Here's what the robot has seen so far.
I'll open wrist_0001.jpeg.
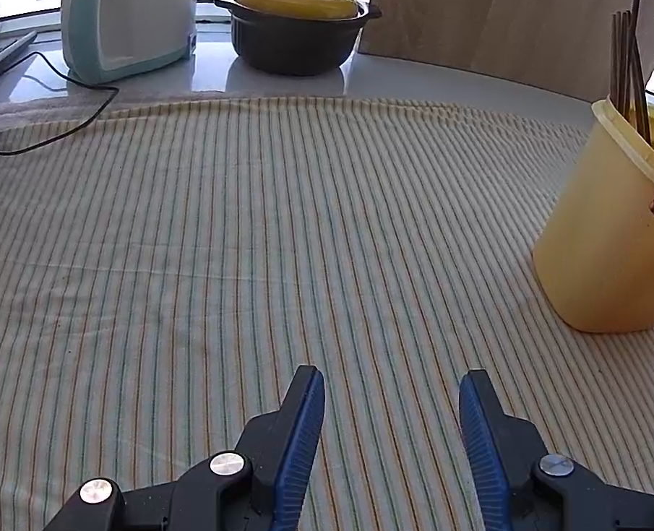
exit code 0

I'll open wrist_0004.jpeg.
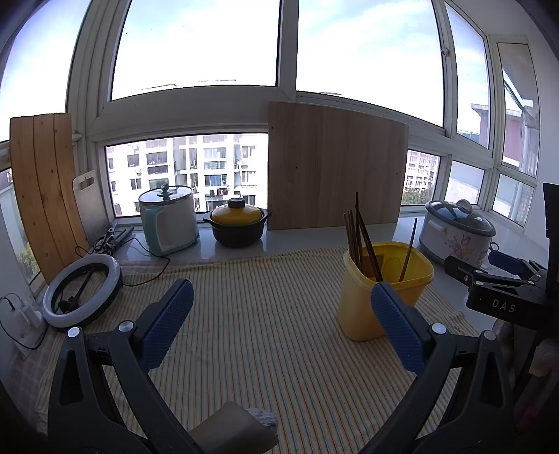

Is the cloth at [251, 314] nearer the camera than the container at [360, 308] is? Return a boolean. False
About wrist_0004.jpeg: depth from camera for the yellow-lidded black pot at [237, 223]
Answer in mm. It's about 562 mm away.
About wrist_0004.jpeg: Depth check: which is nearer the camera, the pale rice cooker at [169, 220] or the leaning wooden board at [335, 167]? The pale rice cooker is nearer the lens.
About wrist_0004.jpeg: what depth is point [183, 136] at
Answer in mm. 617 mm from the camera.
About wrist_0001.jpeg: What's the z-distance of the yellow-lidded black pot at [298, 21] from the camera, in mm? Roughly 415 mm.
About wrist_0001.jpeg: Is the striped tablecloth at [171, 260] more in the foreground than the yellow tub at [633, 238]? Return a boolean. False
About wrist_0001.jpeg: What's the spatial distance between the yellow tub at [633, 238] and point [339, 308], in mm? About 181 mm.
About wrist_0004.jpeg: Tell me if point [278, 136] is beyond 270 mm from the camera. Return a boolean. True
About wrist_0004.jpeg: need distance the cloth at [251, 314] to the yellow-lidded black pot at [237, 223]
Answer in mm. Roughly 261 mm in a straight line.
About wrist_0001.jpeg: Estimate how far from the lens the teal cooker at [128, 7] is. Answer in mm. That's 362 mm.
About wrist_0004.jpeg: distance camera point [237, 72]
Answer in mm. Looks like 562 mm.
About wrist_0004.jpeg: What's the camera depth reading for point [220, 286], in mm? That's 436 mm.
